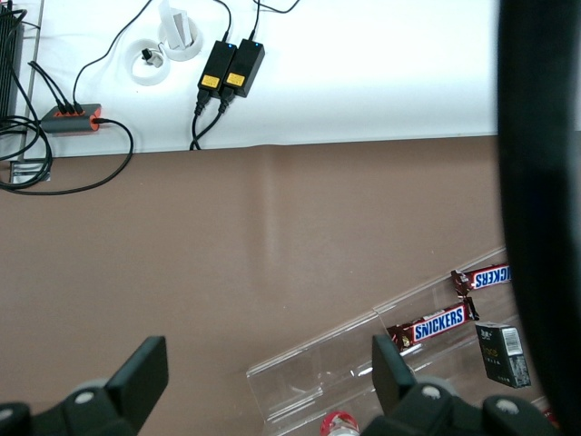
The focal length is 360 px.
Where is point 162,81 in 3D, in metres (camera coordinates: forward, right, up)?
(0.656, -0.243, 0.243)

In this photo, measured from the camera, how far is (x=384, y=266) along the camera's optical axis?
0.592 meters

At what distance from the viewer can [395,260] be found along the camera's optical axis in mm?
595

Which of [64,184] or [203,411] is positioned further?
[64,184]

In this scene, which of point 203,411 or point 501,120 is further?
point 501,120

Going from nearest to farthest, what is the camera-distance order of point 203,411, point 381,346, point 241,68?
point 381,346
point 203,411
point 241,68

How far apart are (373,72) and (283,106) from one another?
17.7 cm

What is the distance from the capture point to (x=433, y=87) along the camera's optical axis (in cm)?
65.7

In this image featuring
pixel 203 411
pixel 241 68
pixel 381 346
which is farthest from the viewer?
pixel 241 68

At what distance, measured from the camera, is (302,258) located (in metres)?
0.596

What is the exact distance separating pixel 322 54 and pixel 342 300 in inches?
17.69

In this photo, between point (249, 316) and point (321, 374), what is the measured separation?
0.141 metres

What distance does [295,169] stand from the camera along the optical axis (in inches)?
25.70

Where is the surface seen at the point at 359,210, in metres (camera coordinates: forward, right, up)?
(0.624, 0.110, 0.009)

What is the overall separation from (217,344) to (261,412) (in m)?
0.120

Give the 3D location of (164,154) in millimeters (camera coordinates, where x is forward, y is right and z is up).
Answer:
(663, -241, 111)

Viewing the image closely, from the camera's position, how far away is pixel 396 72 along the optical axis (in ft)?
2.171

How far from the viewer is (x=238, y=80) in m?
0.626

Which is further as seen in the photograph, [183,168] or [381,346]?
[183,168]

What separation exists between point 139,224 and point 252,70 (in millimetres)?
335

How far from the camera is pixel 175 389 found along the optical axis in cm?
55.1

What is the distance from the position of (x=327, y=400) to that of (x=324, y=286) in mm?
164

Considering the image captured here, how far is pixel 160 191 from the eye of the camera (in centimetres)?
63.5
